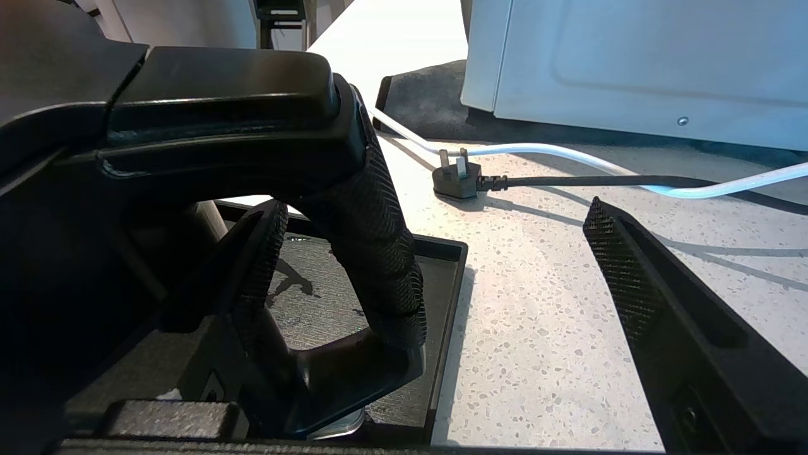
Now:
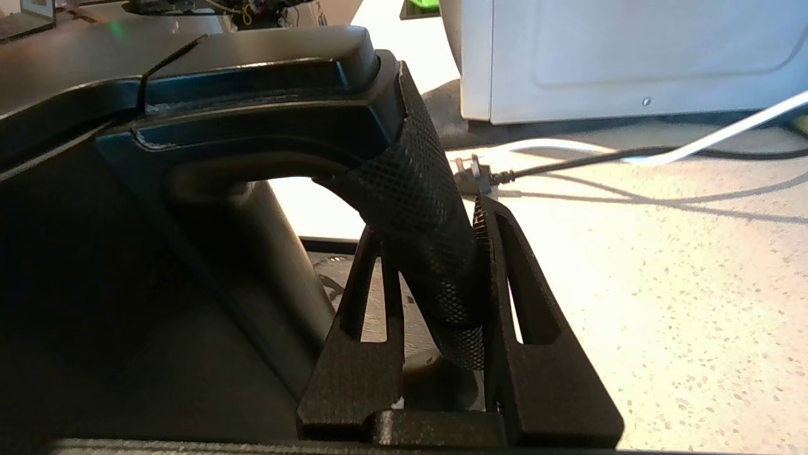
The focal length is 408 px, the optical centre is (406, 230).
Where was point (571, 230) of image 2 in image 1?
[564, 263]
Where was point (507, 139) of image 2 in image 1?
[508, 139]
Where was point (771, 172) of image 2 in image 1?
out of view
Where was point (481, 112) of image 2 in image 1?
[484, 102]
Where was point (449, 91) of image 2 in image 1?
[453, 72]
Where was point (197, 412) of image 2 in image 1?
out of view
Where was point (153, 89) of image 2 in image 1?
on the gripper
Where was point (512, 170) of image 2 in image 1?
[507, 177]
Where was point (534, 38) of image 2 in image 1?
[561, 19]
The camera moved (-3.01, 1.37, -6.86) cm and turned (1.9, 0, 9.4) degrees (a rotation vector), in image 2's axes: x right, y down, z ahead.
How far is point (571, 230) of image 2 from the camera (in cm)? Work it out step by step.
Match in image 1: (564, 263)
Lens distortion: small
Corrected for the turn = (564, 263) rotated by (-1.9, 0, -9.4) degrees = (569, 250)
Shift in y = 250 - 230 = 20 px
Pixels from centre = 250 - 230 = 20 px
Depth = (focal length * move down - pixels from centre * move ahead) / shift = (408 * 1.37 - 20 * (-6.86)) / 20 = (558.96 - (-137.2)) / 20 = 696.16 / 20 = 34.8 cm
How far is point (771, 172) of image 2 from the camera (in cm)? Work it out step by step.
Match in image 1: out of view, so can't triangulate
Depth ≈ 37.5 cm
